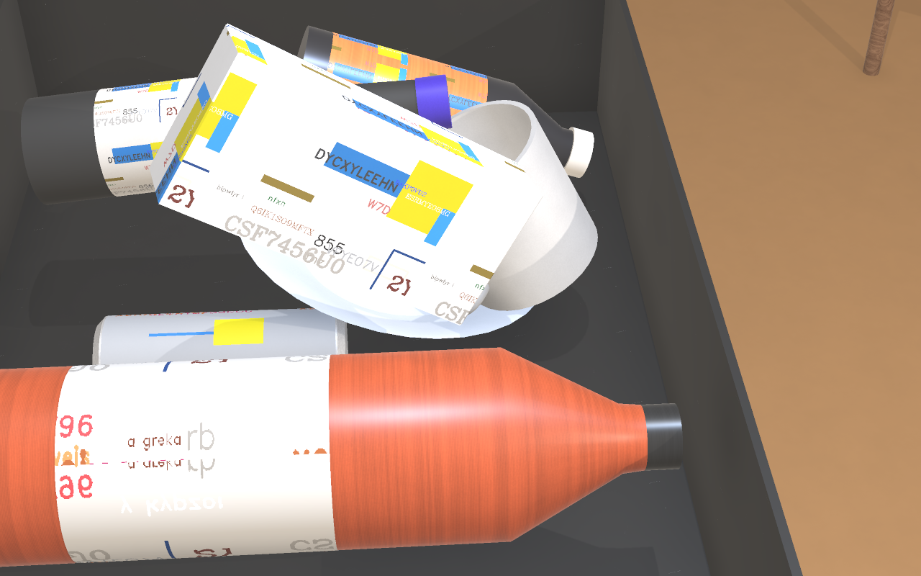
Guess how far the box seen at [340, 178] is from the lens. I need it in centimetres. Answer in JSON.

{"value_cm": 67.0}

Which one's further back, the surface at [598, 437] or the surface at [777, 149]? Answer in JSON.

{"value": "surface at [777, 149]"}

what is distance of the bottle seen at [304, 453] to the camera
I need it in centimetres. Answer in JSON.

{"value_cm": 60.5}

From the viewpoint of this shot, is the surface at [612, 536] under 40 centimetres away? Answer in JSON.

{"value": false}

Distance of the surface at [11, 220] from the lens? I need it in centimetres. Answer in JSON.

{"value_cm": 91.1}

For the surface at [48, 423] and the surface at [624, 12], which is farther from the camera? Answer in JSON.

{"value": "surface at [624, 12]"}

